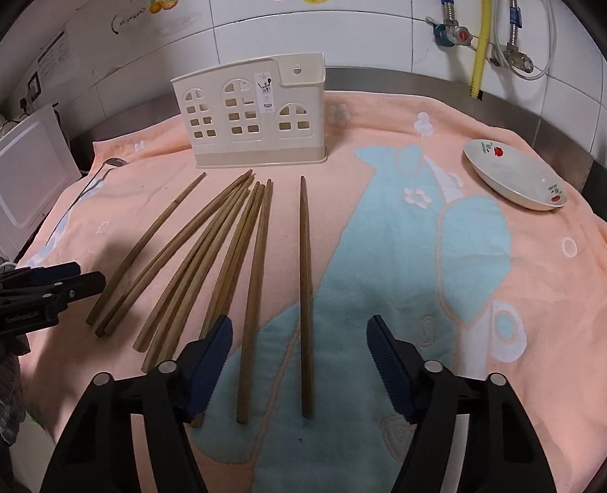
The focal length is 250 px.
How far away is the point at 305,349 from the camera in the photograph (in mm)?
141

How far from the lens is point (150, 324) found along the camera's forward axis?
153 mm

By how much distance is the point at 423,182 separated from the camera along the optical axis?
26.6 centimetres

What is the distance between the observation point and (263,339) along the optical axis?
0.148 m

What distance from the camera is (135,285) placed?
0.588ft

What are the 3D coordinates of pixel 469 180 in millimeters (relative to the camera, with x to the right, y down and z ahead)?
(228, -93, 270)

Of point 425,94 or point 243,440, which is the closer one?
point 243,440

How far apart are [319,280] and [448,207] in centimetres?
16.8

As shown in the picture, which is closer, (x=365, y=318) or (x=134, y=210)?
(x=365, y=318)

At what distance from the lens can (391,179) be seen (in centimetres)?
27.2

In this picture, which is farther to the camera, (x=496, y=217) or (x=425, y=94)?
(x=425, y=94)

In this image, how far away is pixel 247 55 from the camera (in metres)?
0.318

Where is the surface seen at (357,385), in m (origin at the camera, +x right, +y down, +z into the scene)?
(0.032, 0.080, 0.122)

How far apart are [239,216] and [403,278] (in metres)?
0.163

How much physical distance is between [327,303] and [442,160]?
294 mm

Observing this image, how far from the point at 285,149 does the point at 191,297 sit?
212 millimetres

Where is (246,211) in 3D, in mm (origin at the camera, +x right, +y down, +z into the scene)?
(-56, -34, 235)

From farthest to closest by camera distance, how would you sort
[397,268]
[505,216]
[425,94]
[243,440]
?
[425,94] > [505,216] > [397,268] > [243,440]

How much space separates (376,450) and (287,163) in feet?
1.014

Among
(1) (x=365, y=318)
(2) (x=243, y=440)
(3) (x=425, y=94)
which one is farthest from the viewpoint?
(3) (x=425, y=94)

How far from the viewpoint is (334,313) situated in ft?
0.517

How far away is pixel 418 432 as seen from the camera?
0.046 m

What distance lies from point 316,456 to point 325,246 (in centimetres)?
15.5
